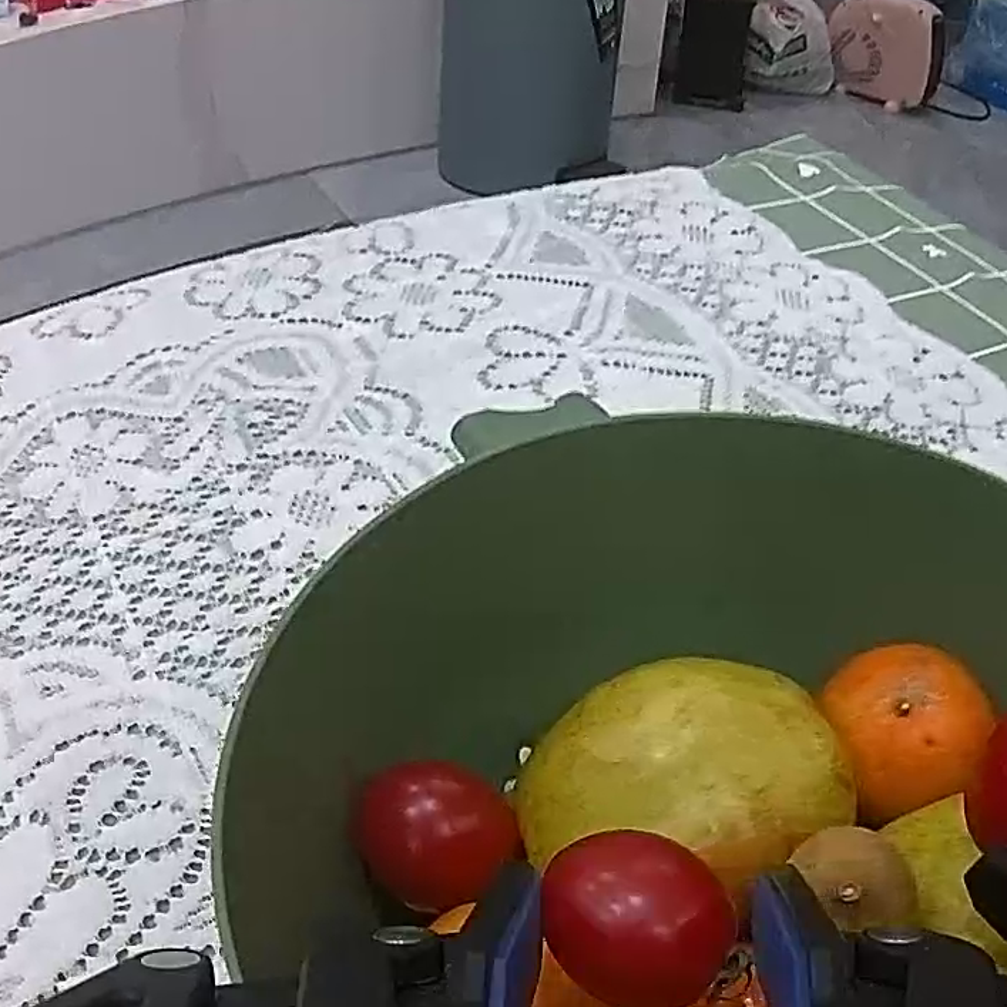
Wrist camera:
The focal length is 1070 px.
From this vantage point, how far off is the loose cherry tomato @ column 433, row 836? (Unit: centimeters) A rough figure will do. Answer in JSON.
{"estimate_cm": 20}
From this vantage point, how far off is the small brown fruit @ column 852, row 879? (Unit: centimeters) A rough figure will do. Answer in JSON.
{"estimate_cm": 17}
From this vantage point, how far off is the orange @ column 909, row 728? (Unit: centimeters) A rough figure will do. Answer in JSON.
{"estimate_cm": 22}
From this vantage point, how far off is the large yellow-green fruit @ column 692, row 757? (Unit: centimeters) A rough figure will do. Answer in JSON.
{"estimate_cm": 19}
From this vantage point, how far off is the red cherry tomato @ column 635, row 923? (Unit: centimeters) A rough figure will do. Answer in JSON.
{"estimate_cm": 14}
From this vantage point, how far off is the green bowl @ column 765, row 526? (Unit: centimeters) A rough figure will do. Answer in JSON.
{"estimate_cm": 24}
